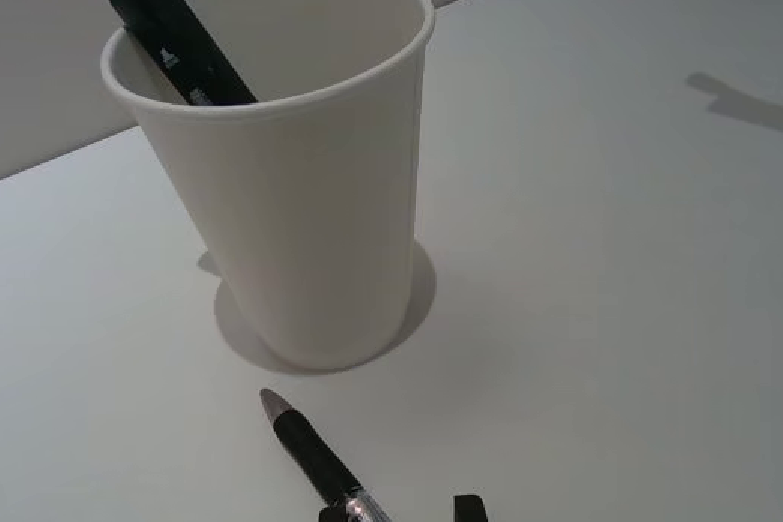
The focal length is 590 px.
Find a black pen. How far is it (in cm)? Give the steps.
Location: (155, 12)
Edges: (154, 58), (201, 24)
Size in the image = √((201 - 154)² + (58 - 24)²) = 58 px
Physical size ≈ 1.7 cm
Distance from the camera = focal length × physical size / size in the image = 590 × 1.7 / 58 = 17.3 cm
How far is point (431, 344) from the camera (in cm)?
21.4
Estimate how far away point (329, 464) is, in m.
0.179
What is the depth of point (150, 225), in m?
0.288
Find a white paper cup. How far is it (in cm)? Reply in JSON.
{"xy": [294, 183], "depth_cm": 14.8}
